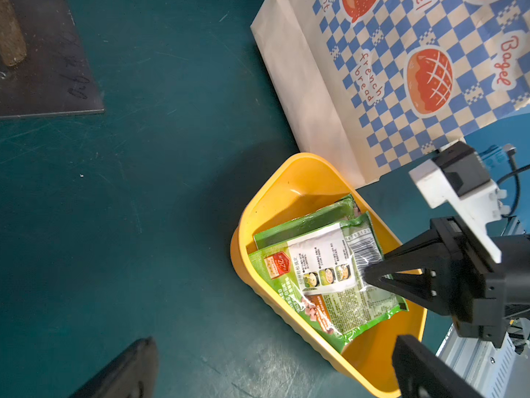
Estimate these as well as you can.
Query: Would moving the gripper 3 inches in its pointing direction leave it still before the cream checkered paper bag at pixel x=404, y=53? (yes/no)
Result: yes
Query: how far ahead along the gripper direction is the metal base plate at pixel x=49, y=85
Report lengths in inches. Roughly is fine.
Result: 7 inches
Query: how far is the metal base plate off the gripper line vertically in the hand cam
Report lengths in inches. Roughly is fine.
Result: up by 3 inches
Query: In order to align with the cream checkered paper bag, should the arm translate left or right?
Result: right
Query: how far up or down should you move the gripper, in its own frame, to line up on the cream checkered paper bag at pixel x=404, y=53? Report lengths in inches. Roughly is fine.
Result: up by 4 inches
